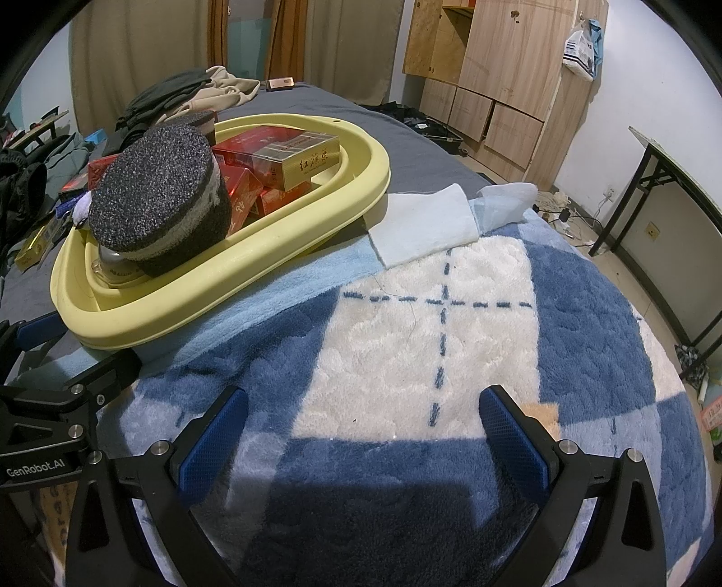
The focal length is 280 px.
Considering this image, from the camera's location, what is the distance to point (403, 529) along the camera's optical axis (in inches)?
3.12

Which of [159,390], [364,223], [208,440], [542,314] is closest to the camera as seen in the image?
[208,440]

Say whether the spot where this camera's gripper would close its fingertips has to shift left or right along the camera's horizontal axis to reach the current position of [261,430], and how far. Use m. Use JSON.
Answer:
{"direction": "left", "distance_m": 0.042}

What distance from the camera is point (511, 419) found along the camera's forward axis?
0.082 metres

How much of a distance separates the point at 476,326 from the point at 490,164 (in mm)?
1815

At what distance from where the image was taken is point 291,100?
1.275 ft

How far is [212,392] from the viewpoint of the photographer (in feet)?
0.365

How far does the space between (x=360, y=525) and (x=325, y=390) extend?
0.058 metres

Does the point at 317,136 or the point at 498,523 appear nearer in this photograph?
the point at 498,523

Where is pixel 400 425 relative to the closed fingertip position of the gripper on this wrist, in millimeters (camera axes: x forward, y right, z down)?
(-24, 14, 8)

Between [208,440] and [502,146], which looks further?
[502,146]

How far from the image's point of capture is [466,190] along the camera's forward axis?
224 mm

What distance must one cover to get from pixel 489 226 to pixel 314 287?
0.132 metres

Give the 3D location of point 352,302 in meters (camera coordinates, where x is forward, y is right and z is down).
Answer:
(0.140, -0.004, -0.006)

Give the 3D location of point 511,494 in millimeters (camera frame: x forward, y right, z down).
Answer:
(84, 61, 73)

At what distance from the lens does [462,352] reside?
4.89 inches

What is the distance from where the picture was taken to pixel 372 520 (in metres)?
0.082

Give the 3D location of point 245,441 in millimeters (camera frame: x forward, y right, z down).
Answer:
(100, -48, 53)

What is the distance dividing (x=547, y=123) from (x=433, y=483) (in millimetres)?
1747

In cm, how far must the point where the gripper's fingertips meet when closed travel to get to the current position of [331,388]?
2.0

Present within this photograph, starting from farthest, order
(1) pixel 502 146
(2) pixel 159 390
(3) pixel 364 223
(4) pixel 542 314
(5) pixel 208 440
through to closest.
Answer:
(1) pixel 502 146 → (3) pixel 364 223 → (4) pixel 542 314 → (2) pixel 159 390 → (5) pixel 208 440

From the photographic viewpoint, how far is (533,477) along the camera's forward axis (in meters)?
0.061

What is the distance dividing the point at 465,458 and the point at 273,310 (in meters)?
0.109

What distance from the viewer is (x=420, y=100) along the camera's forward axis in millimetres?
1704

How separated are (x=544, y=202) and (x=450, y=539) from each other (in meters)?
1.802

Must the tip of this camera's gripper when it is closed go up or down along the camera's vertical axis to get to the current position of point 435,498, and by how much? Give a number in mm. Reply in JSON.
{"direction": "down", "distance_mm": 34}

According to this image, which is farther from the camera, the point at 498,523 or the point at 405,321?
the point at 405,321
